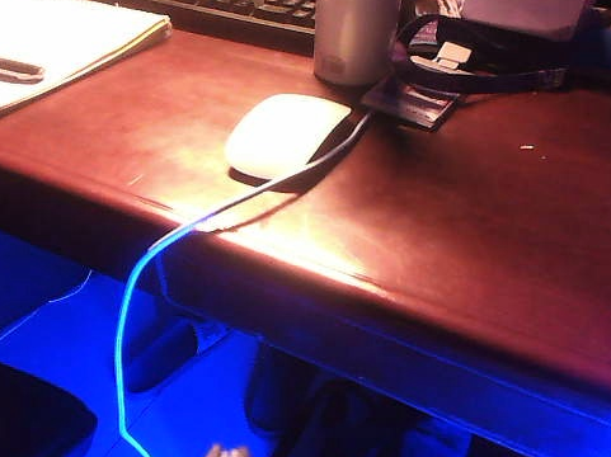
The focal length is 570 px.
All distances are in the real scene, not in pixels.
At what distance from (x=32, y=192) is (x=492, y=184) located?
285 mm

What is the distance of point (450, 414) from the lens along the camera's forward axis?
11.38 inches

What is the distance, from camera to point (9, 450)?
0.45 m

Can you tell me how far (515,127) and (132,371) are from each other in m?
0.90

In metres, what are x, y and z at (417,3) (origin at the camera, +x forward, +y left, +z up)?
(0.609, -0.117, 0.236)

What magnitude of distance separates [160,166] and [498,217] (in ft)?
0.68

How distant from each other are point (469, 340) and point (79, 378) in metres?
1.04

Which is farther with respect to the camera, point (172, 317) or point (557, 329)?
point (172, 317)

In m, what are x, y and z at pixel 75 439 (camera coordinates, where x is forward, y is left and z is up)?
(0.497, 0.200, -0.184)

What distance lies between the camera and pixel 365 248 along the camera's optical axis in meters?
0.31

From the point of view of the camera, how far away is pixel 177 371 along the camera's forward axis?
1.16 metres

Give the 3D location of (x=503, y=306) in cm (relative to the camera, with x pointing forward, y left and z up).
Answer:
(27.7, -9.3, -3.7)

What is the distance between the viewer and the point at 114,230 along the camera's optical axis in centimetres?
33.5

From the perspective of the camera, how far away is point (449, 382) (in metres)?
0.28

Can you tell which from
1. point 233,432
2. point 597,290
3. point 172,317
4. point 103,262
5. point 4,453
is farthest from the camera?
point 172,317

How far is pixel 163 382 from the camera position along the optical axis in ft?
3.72

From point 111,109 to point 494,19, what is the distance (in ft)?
1.10

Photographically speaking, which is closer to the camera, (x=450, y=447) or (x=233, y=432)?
(x=450, y=447)

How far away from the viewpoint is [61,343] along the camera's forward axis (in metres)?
1.20

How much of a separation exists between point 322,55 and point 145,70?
14.7 centimetres

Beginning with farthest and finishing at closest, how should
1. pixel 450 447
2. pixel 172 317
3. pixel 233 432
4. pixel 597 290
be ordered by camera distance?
pixel 172 317 > pixel 233 432 > pixel 450 447 > pixel 597 290

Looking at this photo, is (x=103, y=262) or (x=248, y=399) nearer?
(x=103, y=262)

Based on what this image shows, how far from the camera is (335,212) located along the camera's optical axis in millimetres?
332
